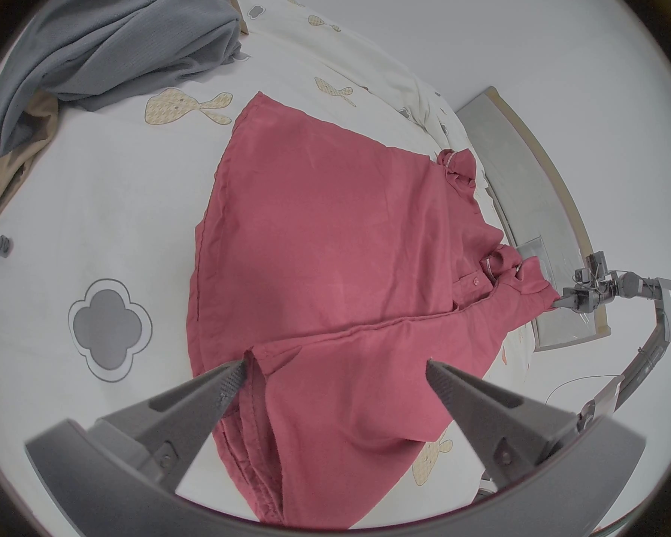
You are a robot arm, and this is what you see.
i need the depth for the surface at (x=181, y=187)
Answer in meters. Roughly 0.097 m.
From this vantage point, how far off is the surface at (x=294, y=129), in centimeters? Roughly 15.6 cm.
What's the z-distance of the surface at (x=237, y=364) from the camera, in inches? Roughly 3.2 in.
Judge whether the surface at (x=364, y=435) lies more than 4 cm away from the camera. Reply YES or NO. YES.
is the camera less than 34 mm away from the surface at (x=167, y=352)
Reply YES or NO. NO.
